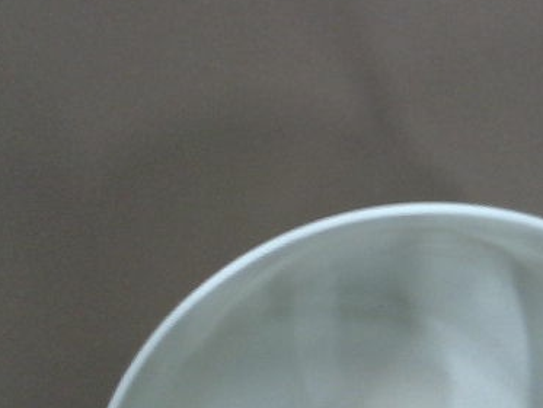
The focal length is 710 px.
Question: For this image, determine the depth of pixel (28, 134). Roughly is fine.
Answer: 8 inches from the camera.

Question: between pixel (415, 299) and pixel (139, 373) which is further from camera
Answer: Pixel (415, 299) is more distant.

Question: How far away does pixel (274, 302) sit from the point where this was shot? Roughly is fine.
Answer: Its depth is about 7 inches.

